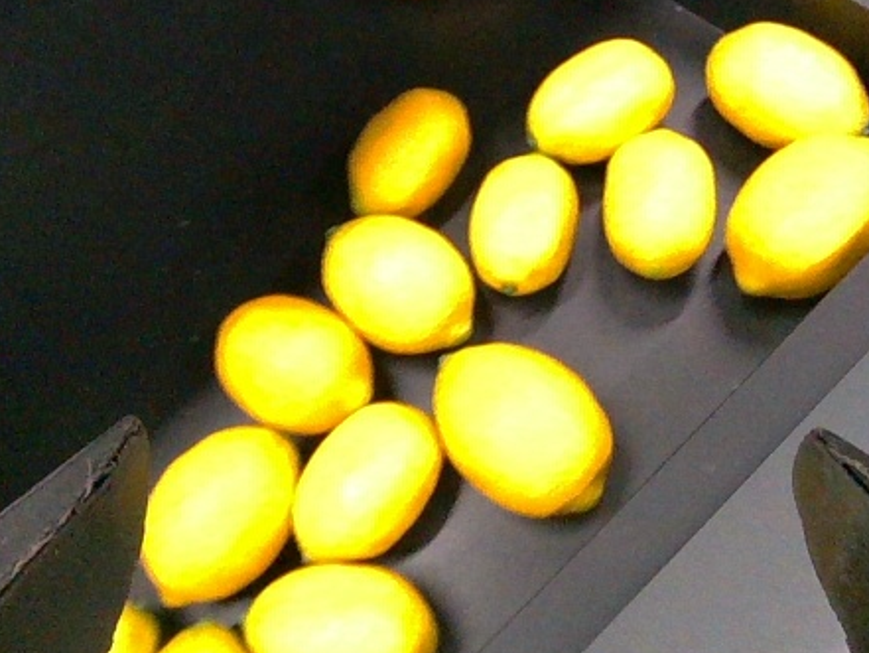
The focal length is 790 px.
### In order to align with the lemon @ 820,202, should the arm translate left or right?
Right.

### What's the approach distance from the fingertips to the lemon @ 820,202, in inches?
9.1 inches.

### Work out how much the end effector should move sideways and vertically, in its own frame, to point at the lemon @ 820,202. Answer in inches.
Right by 6.7 inches and down by 2.8 inches.

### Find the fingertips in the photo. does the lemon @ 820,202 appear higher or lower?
Higher.

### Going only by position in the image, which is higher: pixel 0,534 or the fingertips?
The fingertips.

